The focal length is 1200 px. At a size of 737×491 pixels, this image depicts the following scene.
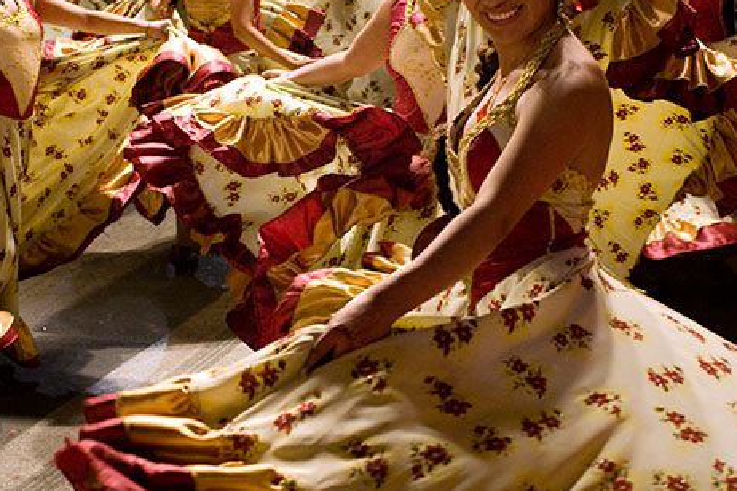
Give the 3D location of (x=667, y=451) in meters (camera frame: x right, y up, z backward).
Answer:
(0.52, -0.36, -2.13)

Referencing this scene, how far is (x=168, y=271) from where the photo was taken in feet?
19.9

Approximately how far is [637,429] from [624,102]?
2.41 meters

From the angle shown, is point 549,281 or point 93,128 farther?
point 93,128

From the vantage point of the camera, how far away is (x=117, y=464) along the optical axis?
207 centimetres

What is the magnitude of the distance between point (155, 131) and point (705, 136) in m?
2.10

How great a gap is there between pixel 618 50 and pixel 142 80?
6.18 feet

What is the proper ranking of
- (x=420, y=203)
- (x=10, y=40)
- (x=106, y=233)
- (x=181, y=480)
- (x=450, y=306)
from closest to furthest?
(x=181, y=480)
(x=450, y=306)
(x=420, y=203)
(x=10, y=40)
(x=106, y=233)

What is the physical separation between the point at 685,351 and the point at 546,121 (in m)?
0.52

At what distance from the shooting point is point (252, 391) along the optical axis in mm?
2215

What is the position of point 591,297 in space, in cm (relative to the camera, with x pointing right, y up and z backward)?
(42, -10, -233)

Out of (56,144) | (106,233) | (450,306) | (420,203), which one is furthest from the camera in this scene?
(106,233)

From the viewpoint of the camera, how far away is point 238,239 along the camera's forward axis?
13.5 feet

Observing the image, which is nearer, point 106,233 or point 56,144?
point 56,144

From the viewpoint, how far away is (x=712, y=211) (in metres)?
5.34

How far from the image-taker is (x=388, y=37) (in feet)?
12.0

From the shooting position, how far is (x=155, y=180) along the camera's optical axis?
3927mm

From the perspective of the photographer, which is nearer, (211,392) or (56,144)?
(211,392)

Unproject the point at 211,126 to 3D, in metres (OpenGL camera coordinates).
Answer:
(-0.50, 0.38, -3.82)

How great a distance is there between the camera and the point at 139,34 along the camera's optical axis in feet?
17.0

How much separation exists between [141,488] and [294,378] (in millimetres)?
353

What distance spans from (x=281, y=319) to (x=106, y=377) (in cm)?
239

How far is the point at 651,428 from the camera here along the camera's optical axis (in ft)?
7.05
